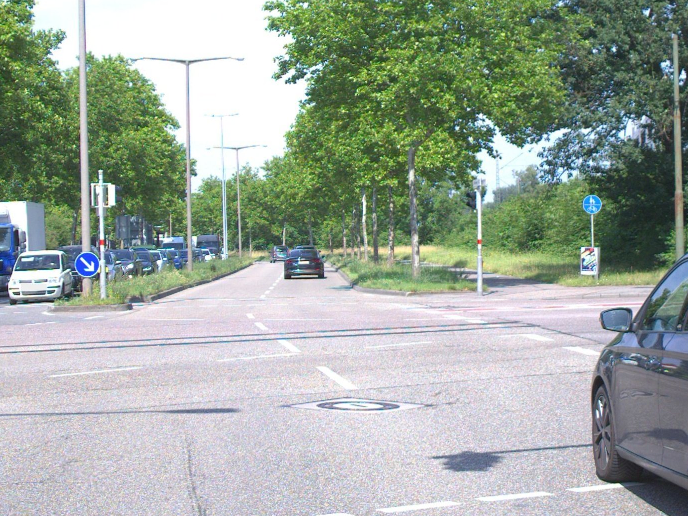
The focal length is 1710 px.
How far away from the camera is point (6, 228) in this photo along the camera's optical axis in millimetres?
59971

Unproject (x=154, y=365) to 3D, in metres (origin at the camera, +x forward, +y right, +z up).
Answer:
(20.11, -2.22, -1.25)

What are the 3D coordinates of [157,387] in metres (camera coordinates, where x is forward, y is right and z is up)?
(16.94, -1.85, -1.27)

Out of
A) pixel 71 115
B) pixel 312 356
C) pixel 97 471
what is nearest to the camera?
pixel 97 471

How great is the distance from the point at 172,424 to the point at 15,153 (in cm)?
6433

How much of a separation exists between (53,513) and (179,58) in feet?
232

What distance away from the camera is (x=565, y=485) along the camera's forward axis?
10296 millimetres

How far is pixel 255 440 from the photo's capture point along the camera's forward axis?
12.4 meters

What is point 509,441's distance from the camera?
12347mm

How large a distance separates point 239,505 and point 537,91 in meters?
46.4

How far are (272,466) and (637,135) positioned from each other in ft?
173

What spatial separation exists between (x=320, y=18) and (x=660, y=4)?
12585 millimetres

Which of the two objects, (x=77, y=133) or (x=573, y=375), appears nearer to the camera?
(x=573, y=375)

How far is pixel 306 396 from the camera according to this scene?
1578cm

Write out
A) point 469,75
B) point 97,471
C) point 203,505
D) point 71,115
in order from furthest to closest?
point 71,115 > point 469,75 > point 97,471 > point 203,505

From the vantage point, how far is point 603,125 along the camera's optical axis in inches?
2817

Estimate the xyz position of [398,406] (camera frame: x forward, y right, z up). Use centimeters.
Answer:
(1508, 48, -129)

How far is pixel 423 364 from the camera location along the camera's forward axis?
19.9 meters

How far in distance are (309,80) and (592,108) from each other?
10851 mm

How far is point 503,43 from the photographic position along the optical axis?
5566cm

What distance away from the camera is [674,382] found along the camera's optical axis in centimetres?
865

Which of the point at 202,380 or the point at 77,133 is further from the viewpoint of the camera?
the point at 77,133

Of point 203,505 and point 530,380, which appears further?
point 530,380
